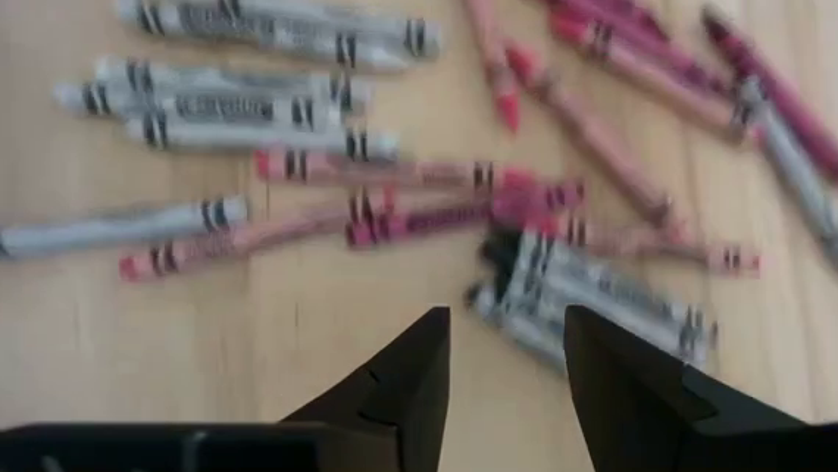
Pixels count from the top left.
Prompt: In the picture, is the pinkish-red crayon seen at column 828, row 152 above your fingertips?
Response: Yes.

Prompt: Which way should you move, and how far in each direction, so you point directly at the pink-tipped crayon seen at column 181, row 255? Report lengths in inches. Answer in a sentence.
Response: It needs 3.9 inches left and 0.0 inches up.

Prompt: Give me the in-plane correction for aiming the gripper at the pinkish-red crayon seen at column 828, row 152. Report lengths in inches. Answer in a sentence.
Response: Jog 5.1 inches right and 0.9 inches up.

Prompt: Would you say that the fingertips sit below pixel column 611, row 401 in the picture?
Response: No.

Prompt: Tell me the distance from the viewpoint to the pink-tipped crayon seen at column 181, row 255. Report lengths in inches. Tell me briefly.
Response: Estimated at 5.7 inches.

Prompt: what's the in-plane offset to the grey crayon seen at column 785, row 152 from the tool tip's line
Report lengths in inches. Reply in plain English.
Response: 4.3 inches right and 0.9 inches up in the gripper's own frame.

